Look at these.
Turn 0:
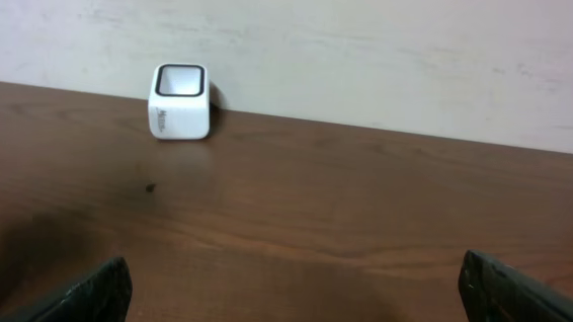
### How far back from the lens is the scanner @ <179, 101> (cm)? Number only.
47.2

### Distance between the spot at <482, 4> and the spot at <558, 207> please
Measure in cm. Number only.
30.1

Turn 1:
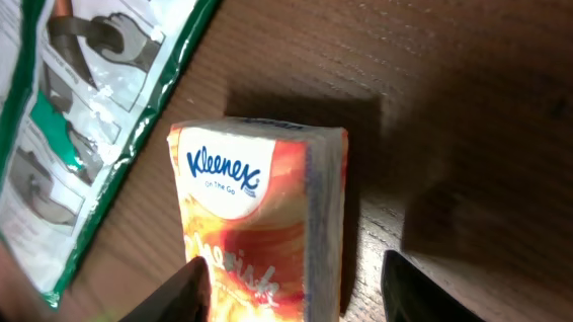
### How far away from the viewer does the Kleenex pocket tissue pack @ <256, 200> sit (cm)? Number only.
8.5

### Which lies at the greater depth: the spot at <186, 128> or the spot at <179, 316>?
spot at <186, 128>

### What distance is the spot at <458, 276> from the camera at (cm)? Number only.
9.6

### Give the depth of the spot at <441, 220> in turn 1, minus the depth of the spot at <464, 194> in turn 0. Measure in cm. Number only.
-34.8

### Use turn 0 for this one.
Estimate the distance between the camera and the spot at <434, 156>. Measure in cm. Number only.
53.1

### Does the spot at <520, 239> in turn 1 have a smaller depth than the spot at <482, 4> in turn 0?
Yes.

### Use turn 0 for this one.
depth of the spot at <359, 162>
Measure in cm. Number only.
49.5

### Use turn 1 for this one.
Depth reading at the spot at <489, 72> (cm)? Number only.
8.1

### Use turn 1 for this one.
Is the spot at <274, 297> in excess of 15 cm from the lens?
No.

